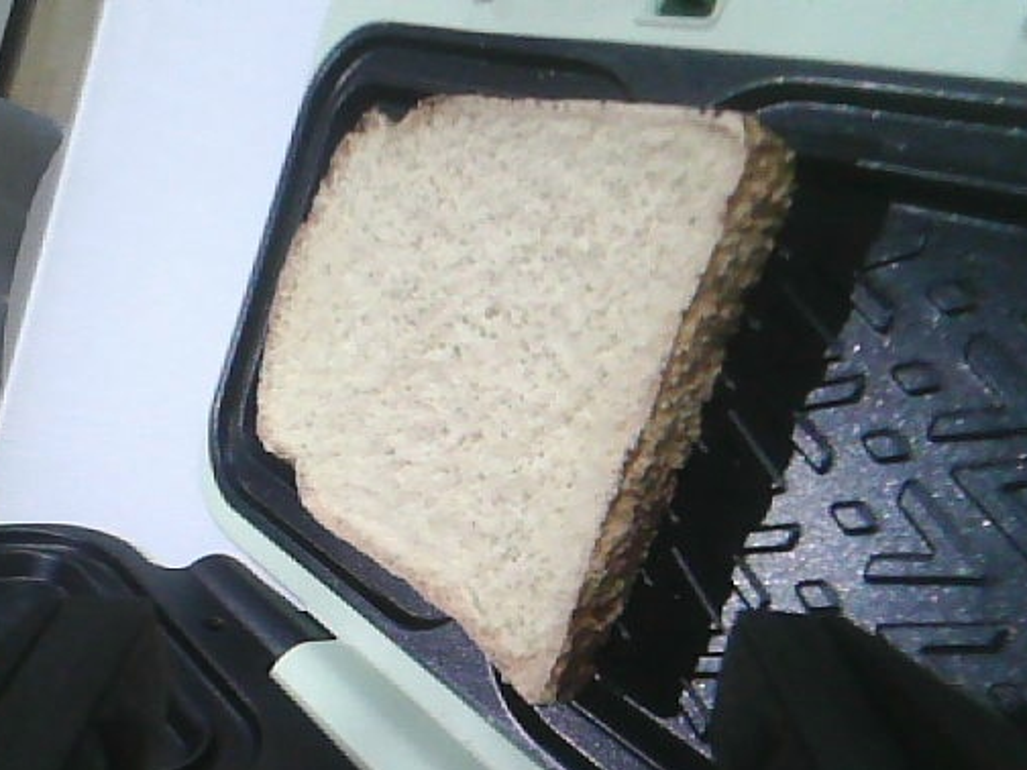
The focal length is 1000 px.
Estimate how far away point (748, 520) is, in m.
0.18
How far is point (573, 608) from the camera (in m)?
0.18
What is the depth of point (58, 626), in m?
0.10
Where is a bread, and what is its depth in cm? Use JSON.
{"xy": [518, 273], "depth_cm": 20.0}
